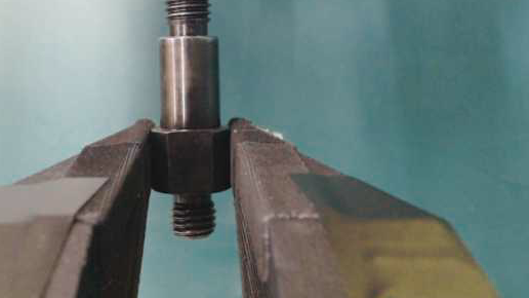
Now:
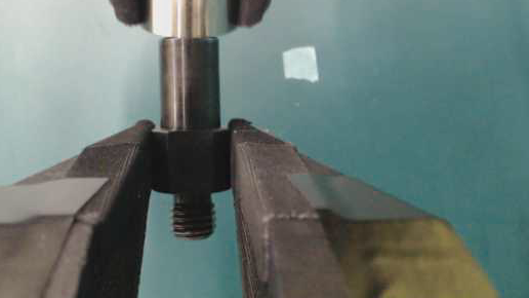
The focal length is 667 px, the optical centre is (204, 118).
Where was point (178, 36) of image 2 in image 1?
moved
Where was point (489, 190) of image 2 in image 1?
[423, 20]
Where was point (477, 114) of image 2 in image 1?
out of view
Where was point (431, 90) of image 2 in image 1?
out of view
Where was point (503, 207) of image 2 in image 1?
[436, 35]
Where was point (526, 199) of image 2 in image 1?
[458, 27]
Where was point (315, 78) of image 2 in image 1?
out of view
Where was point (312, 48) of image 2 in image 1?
out of view
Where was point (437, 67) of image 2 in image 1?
out of view
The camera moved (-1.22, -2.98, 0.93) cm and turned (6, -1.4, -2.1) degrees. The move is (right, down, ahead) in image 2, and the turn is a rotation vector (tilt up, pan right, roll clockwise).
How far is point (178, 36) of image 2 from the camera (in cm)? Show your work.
Match in image 1: it moved, so can't triangulate
Estimated depth ≈ 15.4 cm
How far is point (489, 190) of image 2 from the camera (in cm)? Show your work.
Match in image 1: (423, 20)
Lens distortion: small
Corrected for the turn = (423, 20) rotated by (-6, 1.4, 2.1) degrees = (441, 98)
Disparity in y = 98 - 190 = -92 px
Pixels from centre = 98 - 118 = -20 px
Depth = (focal length * move down - pixels from centre * move ahead) / disparity = (667 * (-2.98) - (-20) * 0.93) / (-92) = (-1987.66 - (-18.6)) / (-92) = -1969.06 / (-92) = 21.4 cm
